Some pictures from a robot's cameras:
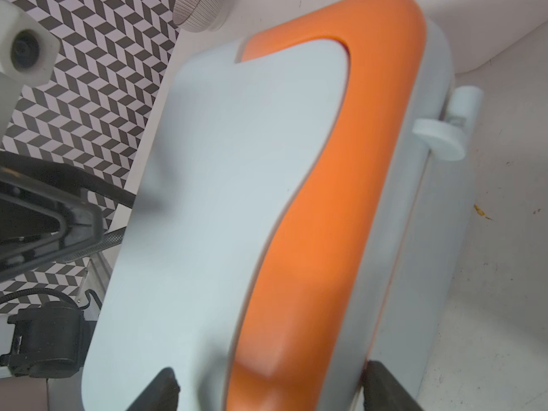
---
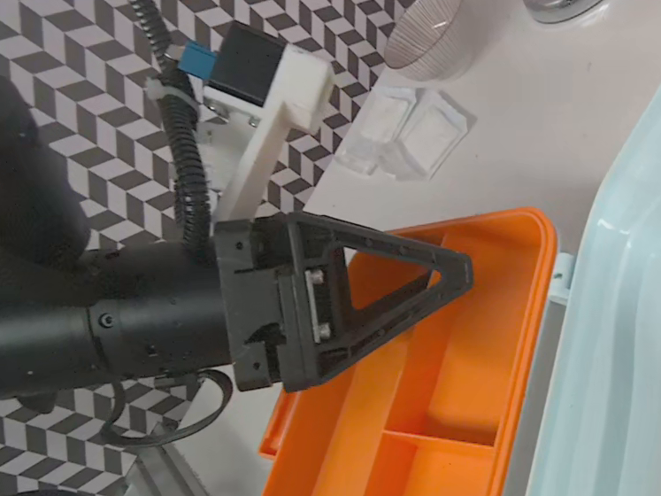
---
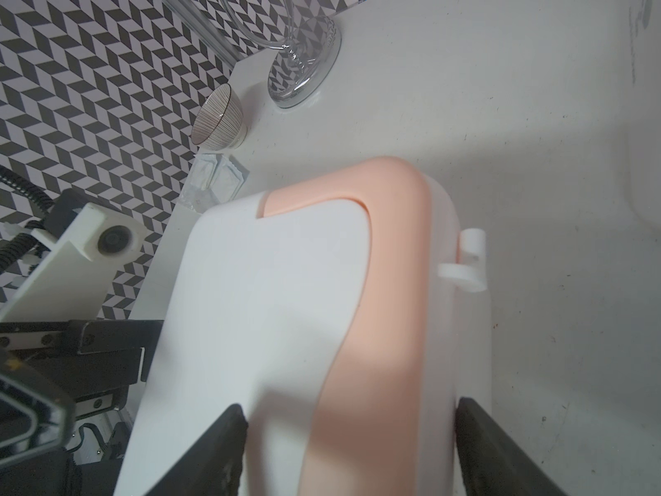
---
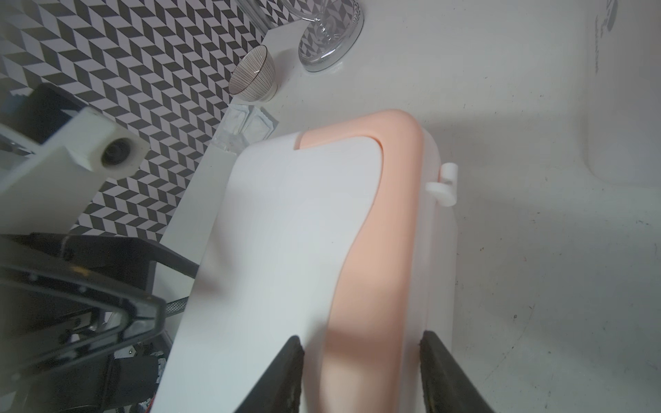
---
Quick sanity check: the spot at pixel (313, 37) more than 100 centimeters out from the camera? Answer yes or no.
No
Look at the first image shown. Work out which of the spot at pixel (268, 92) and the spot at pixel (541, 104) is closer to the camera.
The spot at pixel (268, 92)
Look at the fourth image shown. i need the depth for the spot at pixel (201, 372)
Approximately 11.5 centimeters
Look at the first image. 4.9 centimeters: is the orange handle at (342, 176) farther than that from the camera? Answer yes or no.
Yes
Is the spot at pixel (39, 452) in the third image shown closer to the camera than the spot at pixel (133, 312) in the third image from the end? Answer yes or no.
Yes
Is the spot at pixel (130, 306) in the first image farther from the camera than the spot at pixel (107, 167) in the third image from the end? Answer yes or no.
No
